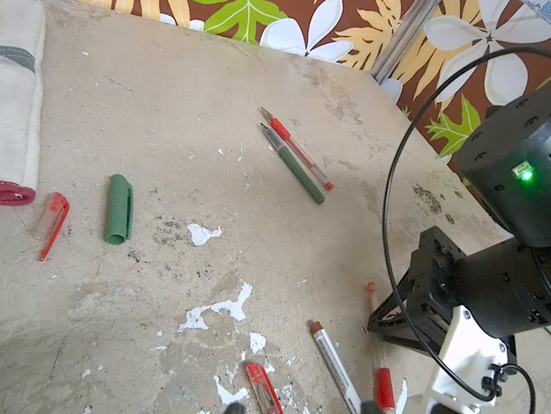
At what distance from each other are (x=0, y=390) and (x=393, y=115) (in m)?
0.69

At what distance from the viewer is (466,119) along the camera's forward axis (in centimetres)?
71.5

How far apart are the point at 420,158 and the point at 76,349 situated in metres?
0.58

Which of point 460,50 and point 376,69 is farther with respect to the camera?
point 376,69

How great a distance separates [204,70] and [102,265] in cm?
30.4

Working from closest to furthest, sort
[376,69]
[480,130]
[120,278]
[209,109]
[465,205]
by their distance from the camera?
1. [480,130]
2. [120,278]
3. [209,109]
4. [465,205]
5. [376,69]

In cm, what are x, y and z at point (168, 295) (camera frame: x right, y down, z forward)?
(-7.6, 6.0, 26.4)

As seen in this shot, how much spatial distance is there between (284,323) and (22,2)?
1.217 feet

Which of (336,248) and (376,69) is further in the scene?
(376,69)

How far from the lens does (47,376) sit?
204 millimetres

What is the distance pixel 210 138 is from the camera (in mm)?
398

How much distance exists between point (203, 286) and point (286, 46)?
535mm

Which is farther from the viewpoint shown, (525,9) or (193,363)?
(525,9)

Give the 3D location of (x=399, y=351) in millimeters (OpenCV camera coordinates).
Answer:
(119, 128, 327)

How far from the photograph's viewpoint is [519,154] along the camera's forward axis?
165 mm

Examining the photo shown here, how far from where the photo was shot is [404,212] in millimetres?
488

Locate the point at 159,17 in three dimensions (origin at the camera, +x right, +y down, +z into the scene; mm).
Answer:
(-165, -254, 543)

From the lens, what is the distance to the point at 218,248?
1.017 ft

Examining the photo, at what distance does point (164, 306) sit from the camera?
257mm

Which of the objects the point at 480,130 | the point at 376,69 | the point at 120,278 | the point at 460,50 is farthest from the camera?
the point at 376,69

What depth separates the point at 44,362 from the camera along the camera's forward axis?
0.682 ft

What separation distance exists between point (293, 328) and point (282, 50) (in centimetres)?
54.1

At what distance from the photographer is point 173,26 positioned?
0.51m
